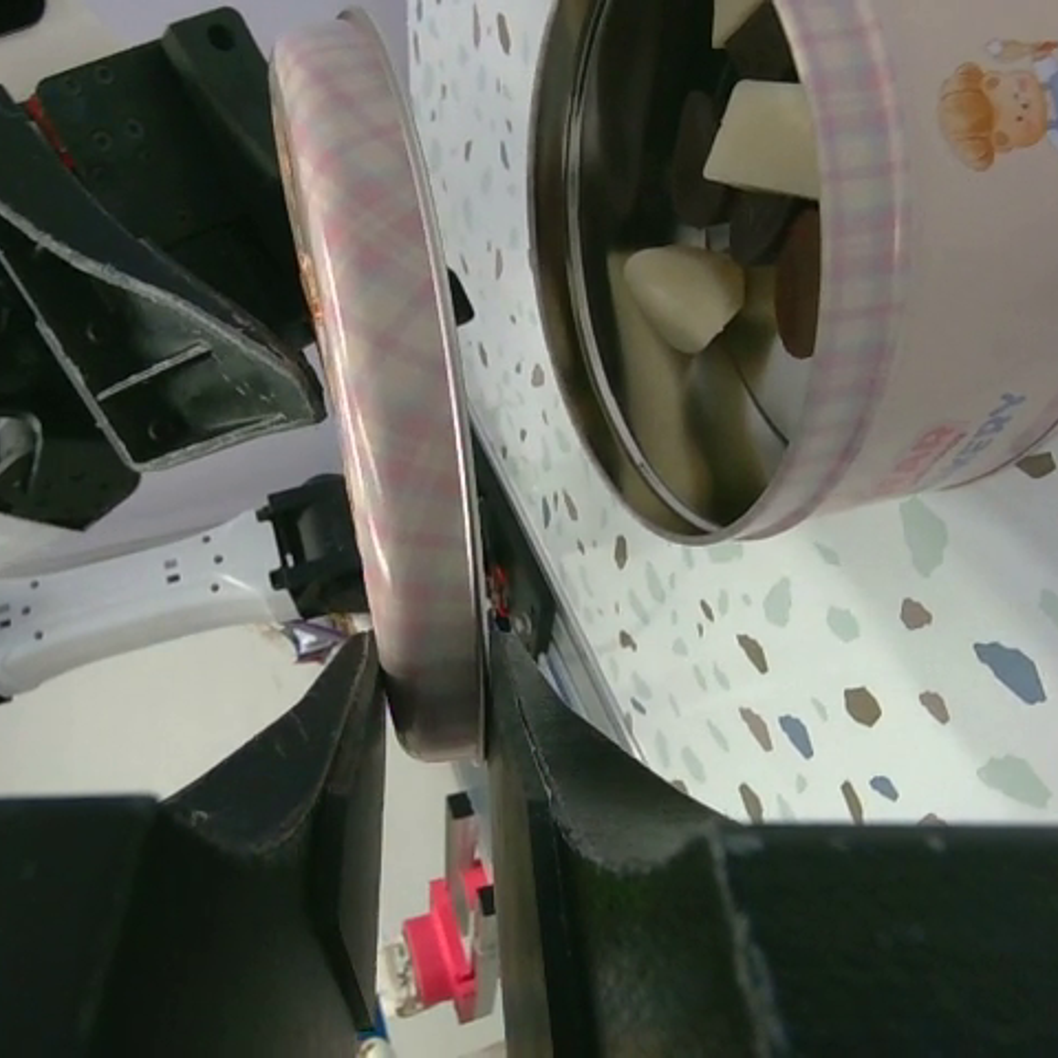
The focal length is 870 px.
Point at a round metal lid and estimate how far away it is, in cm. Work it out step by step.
Location: (349, 148)
Opposite edges: (333, 399), (457, 374)
Size in pixels = sqrt((457 - 333)^2 + (399 - 374)^2) = 126 px
Actual size: about 1.5 cm
Distance from the camera = focal length * actual size / size in pixels = 870 * 1.5 / 126 = 10.4 cm
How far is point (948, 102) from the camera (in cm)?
13.1
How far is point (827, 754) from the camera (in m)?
0.278
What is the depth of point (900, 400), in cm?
14.9
